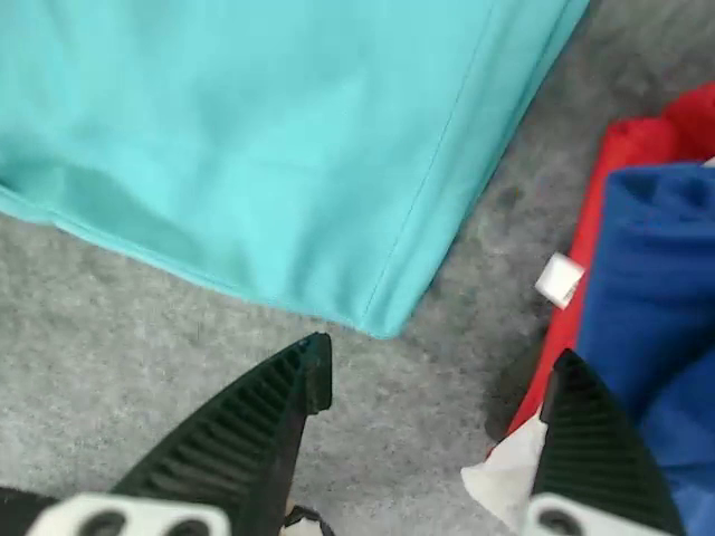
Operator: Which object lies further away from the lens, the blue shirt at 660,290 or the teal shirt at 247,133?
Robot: teal shirt
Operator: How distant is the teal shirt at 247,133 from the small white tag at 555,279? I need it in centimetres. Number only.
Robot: 11.9
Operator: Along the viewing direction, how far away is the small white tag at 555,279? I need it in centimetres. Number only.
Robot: 18.2
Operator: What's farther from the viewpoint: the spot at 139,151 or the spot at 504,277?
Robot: spot at 504,277
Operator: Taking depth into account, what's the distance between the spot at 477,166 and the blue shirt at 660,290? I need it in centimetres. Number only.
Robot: 7.1
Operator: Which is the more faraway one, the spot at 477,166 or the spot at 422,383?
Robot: spot at 422,383
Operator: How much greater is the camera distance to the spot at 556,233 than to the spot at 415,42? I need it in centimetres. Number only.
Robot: 3.8
